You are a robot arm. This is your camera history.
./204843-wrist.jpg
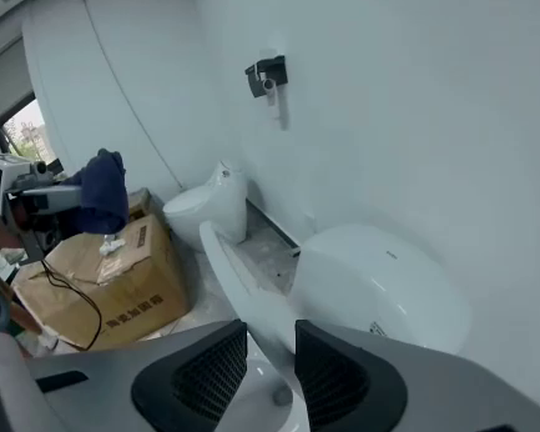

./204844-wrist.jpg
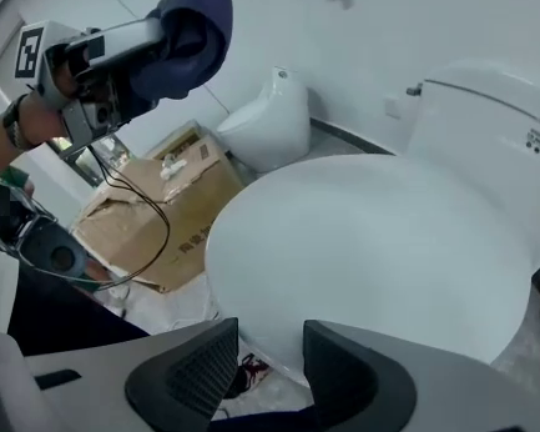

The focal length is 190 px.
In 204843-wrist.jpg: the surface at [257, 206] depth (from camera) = 5.7 ft.
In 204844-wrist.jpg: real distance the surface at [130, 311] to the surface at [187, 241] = 2.4 ft.
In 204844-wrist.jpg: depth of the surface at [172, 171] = 3.0 ft.
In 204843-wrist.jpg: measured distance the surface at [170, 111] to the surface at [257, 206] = 3.7 ft.
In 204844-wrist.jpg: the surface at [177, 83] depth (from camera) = 0.5 ft.
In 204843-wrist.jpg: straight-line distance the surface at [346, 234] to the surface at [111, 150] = 6.1 ft.
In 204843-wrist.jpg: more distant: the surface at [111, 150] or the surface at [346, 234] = The surface at [111, 150].
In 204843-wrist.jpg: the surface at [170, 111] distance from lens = 4.5 ft.
